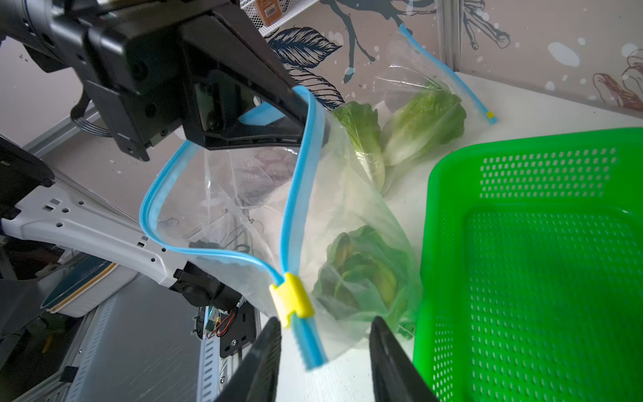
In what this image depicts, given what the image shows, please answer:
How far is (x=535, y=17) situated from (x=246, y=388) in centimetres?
72.3

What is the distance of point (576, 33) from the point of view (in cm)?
41.5

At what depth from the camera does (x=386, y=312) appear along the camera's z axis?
0.166 metres

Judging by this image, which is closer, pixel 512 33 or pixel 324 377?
pixel 324 377

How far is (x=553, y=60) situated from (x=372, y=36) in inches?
15.35

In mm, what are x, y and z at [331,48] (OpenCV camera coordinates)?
(22, -357, 575)

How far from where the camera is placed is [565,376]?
0.232 meters

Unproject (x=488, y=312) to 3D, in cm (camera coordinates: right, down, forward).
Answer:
(21.4, 13.6, 28.9)

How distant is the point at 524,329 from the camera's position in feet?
0.872

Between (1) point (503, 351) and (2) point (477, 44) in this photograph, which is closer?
(1) point (503, 351)

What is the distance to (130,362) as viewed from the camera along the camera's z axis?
0.497 m

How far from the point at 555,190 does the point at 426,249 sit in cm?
21.8

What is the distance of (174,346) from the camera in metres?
0.472

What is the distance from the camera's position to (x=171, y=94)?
0.118 metres

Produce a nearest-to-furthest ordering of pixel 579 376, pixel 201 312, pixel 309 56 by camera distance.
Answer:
pixel 579 376 < pixel 201 312 < pixel 309 56

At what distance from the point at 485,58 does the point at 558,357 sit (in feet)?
2.107

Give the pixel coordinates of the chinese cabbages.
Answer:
(362,278)

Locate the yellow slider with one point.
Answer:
(290, 299)

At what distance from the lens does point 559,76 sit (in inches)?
18.39
